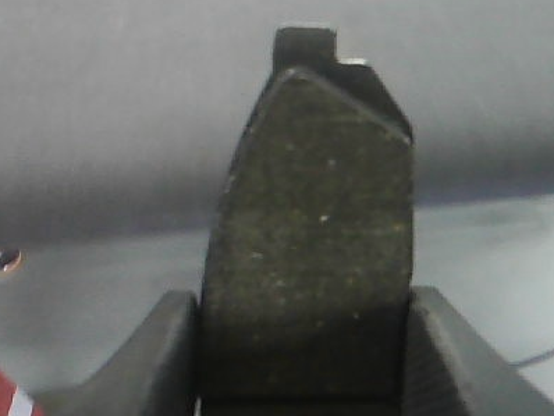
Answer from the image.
Prompt: is point (490, 231) further away than 90 in from cam
Return a boolean.
Response: False

Prompt: What's the distance to point (415, 404) from the camera position? Reply in plain English.
Response: The camera is 4.3 in from point (415, 404).

Prompt: Taking depth into account, what's the distance between point (203, 216) and point (157, 354)? Reply in plain English.
Response: It's about 15.9 in.

Prompt: From where the camera stands, is point (220, 252) or point (553, 255) closer? Reply in plain English.
Response: Point (220, 252), by the look of it.

Prompt: What's the camera depth reading for point (157, 354)? Reply in plain English.
Response: Around 3.8 in.

